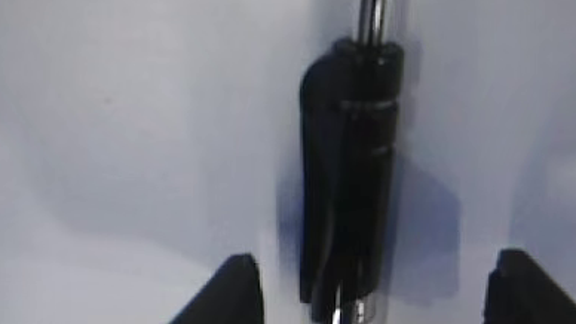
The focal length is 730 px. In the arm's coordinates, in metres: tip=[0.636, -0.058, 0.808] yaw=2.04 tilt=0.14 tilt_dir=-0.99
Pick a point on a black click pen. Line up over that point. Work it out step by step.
Black click pen: at (351, 88)
Where the gripper would land: (368, 274)
Offset right in the picture ≈ -0.003 m
Offset up in the picture ≈ 0.032 m
Picture right, in the arm's axes = (cos(yaw), sin(yaw)) = (cos(2.04), sin(2.04)) = (-0.452, 0.892)
Picture up, in the arm's axes = (-sin(yaw), cos(yaw)) = (-0.892, -0.452)
Move = offset right × picture right + offset up × picture up = -0.003 × (-0.452, 0.892) + 0.032 × (-0.892, -0.452) = (-0.027, -0.017) m
Target = tip + move = (0.636, -0.058) + (-0.027, -0.017) = (0.609, -0.075) m
Length of the move = √((-0.027)² + (-0.017)²) = 0.032 m
Lined up to begin with (within 0.02 m)? 0.032 ≥ 0.02, so no
